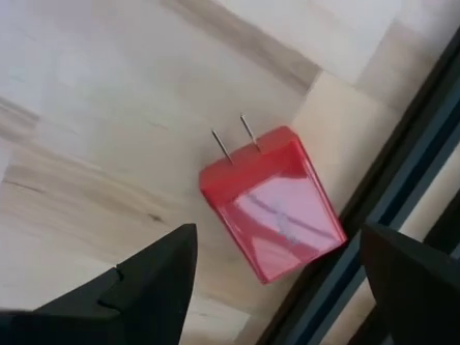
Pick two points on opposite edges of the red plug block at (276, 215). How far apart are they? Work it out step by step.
Physical size ≈ 6.0 cm
Endpoints: (242, 148), (302, 265)
Size in the image = sqrt((302 - 242)^2 + (265 - 148)^2) = 131 px
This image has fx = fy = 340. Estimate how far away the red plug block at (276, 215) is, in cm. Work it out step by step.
Depth = focal length * physical size / size in the image = 340 * 6.0 / 131 = 15.6 cm
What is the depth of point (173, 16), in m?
0.140
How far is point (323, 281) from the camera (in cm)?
17.0
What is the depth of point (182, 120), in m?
0.154
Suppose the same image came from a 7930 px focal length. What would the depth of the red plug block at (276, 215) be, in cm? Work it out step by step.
Depth = focal length * physical size / size in the image = 7930 * 6.0 / 131 = 363.2 cm
